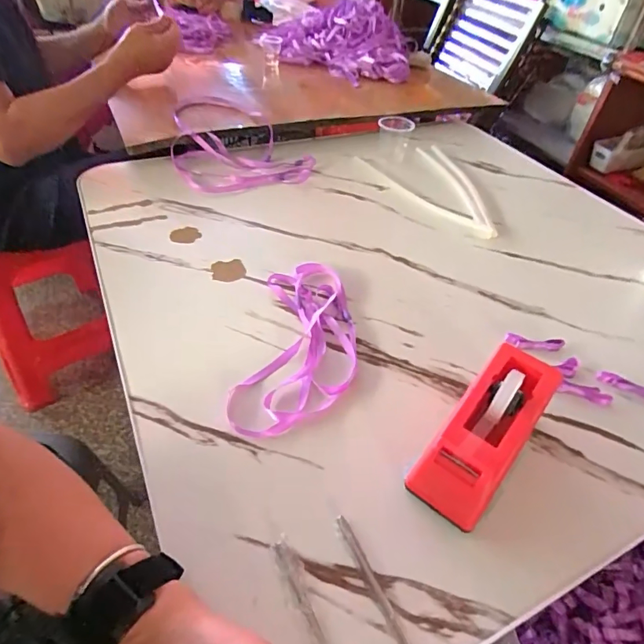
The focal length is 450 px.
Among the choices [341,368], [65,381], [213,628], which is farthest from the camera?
[65,381]

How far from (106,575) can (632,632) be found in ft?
1.792

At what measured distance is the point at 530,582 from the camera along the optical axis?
0.333 meters

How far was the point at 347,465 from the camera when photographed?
1.278 feet

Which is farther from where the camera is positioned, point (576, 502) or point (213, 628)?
point (576, 502)

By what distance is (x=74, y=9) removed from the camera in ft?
4.556

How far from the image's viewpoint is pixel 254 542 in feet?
1.108

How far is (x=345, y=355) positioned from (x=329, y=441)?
0.106 m

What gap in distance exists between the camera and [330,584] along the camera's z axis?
12.62 inches

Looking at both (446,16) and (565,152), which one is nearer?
(565,152)

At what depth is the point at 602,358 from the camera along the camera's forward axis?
50.5cm

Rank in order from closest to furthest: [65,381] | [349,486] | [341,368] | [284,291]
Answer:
[349,486]
[341,368]
[284,291]
[65,381]

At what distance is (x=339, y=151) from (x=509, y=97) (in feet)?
4.743

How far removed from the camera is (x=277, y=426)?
40.7cm

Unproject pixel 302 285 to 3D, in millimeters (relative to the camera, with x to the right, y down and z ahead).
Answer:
(-25, -45, 562)

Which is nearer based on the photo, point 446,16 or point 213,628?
point 213,628

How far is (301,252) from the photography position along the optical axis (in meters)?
0.604

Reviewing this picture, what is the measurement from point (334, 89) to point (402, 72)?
6.83 inches

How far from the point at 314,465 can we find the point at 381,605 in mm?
115

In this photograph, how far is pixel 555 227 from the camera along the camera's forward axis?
777 millimetres

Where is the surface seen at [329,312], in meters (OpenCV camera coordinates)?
(0.009, -0.011, 0.524)

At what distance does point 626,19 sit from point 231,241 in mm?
1551

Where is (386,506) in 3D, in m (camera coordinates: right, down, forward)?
(0.052, 0.148, 0.364)
